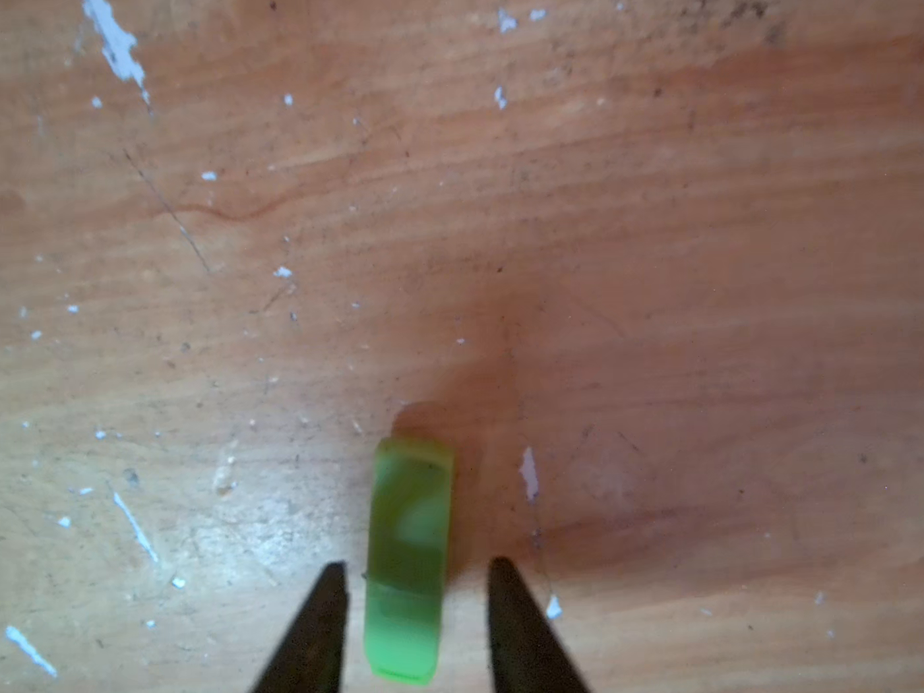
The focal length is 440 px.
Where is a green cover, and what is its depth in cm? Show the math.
Position in the image: (409, 530)
Opposite edges: (397, 680), (416, 439)
Size in pixels = √((416 - 397)² + (680 - 439)²) = 242 px
Actual size ≈ 5.6 cm
Distance = focal length · actual size / size in pixels = 440 · 5.6 / 242 = 10.2 cm
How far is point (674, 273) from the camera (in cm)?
10.1
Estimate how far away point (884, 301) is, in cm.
9.8
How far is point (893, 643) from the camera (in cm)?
10.8
